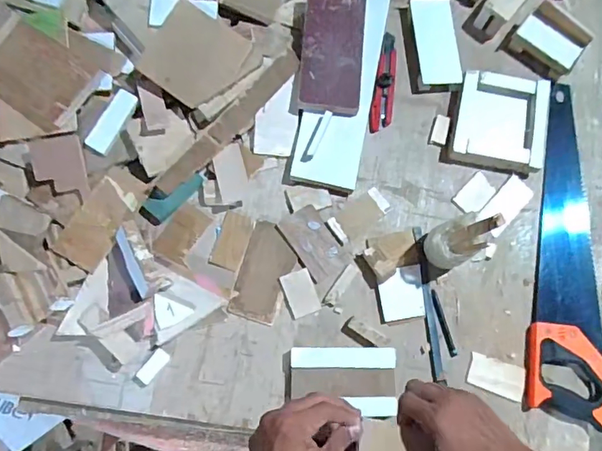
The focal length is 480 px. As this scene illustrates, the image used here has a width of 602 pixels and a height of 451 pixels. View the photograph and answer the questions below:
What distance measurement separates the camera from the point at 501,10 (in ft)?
2.35

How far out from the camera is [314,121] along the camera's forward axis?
0.71 metres

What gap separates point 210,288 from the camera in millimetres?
673

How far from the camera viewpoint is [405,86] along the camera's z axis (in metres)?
0.75

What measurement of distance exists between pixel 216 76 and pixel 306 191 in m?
0.20

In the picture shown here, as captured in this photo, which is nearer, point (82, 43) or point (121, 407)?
point (121, 407)

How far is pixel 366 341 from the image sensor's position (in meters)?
0.66

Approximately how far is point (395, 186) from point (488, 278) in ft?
0.65

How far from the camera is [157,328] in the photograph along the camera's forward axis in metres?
0.65

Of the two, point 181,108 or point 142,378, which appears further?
point 181,108

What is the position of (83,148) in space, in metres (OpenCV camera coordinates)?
(-0.301, -0.106, 0.705)

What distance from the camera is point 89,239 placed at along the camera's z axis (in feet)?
2.26

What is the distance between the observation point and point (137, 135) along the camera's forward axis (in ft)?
2.30

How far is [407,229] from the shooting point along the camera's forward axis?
28.06 inches

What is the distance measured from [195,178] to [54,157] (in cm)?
19.3

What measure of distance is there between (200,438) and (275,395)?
154 millimetres

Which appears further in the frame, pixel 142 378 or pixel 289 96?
pixel 289 96

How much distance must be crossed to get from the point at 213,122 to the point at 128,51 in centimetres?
18.0

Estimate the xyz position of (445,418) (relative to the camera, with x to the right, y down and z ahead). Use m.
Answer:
(0.142, 0.190, 0.448)

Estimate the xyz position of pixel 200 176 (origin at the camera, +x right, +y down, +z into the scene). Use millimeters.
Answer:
(-142, -68, 705)

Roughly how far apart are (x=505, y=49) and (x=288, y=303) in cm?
53.2
